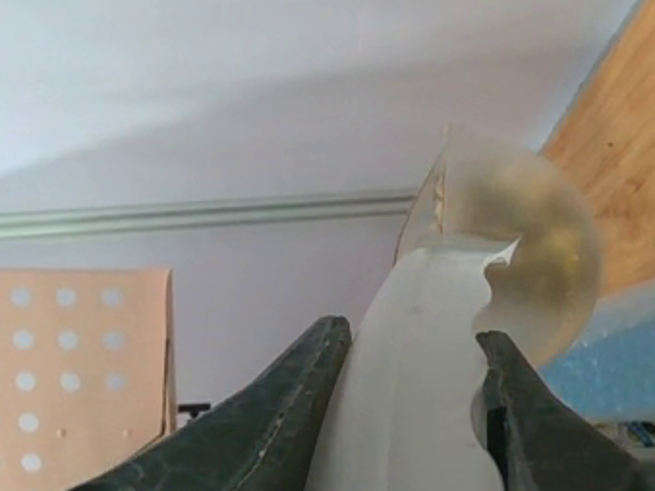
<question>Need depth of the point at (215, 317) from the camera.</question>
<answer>Estimated at 1.203 m.</answer>
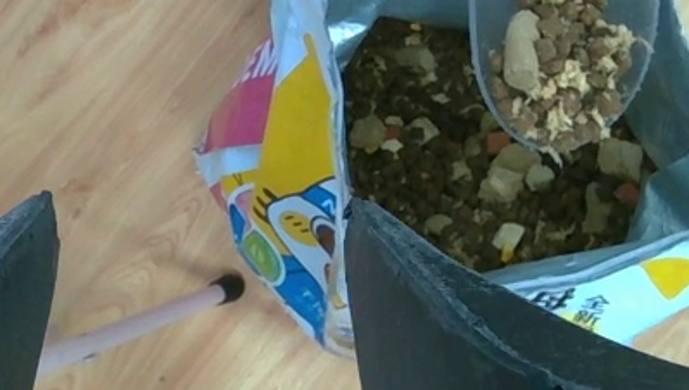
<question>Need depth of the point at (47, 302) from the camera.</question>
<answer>Estimated at 0.131 m.</answer>
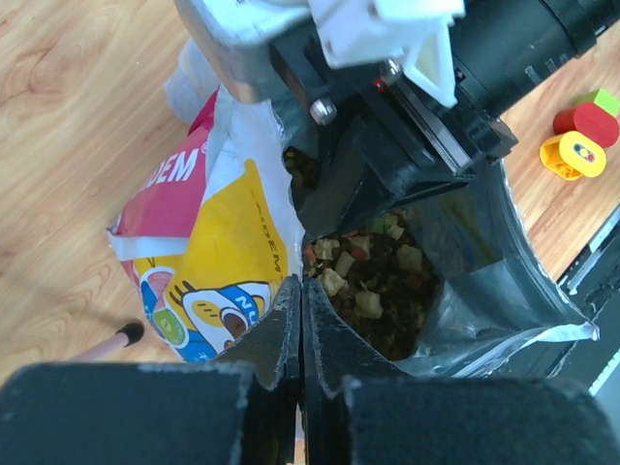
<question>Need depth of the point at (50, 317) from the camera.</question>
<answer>Estimated at 0.397 m.</answer>
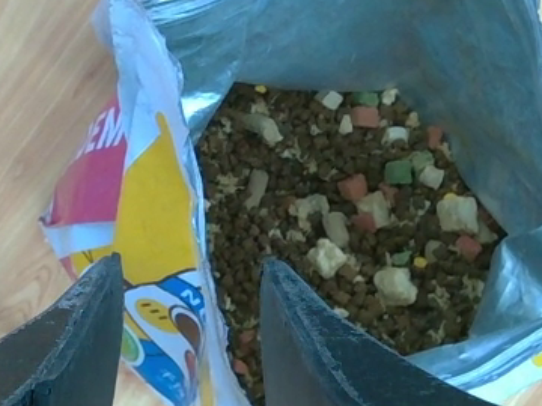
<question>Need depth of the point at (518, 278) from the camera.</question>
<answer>Estimated at 0.276 m.</answer>
